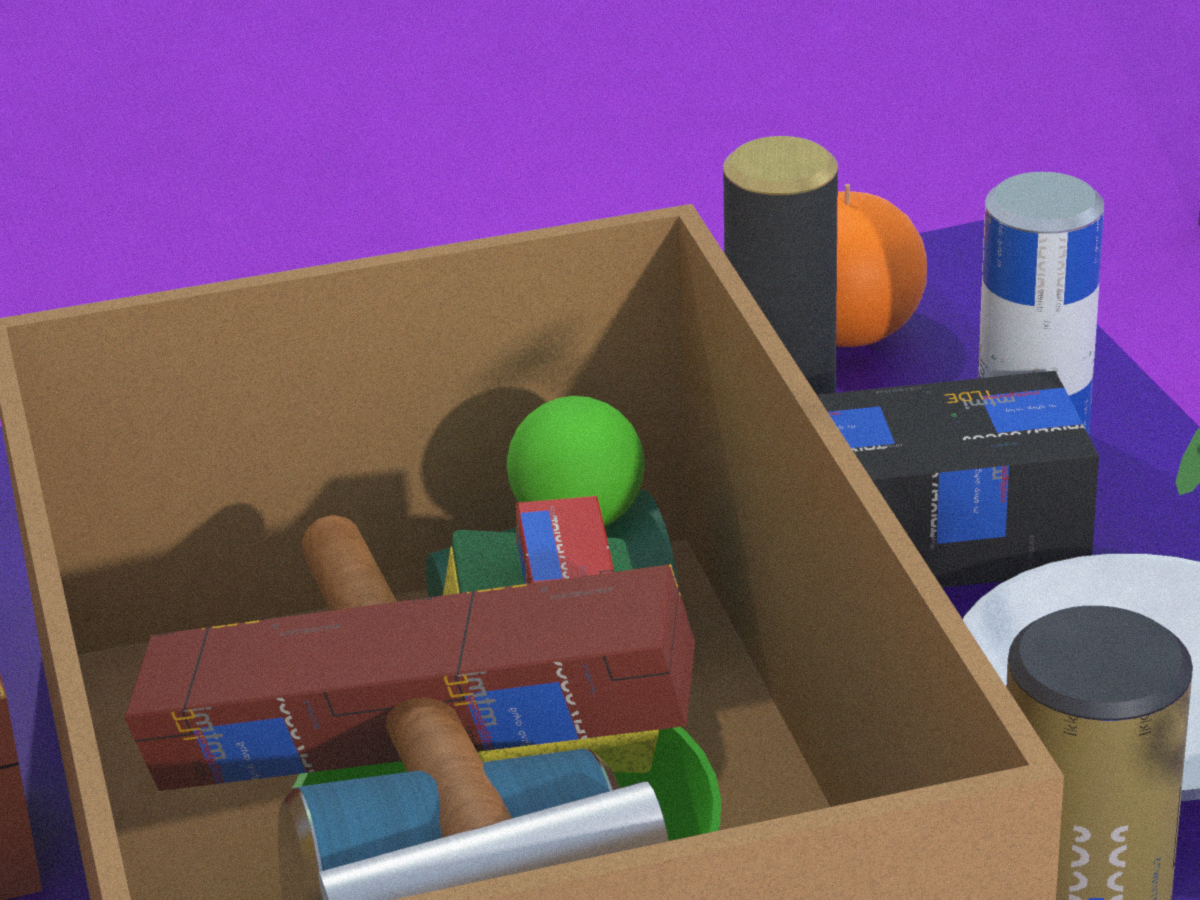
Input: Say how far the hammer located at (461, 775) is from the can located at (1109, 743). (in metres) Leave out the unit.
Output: 0.23
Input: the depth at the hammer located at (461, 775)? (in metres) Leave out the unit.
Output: 0.99
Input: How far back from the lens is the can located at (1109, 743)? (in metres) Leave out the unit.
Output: 1.05
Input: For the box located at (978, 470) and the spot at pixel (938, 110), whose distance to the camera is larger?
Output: spot at pixel (938, 110)
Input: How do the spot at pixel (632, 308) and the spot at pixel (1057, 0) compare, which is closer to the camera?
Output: spot at pixel (632, 308)
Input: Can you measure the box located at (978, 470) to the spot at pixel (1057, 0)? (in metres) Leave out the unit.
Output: 2.20
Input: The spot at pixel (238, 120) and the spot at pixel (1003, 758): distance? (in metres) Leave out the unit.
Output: 2.34
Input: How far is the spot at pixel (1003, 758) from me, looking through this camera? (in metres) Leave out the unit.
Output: 0.96
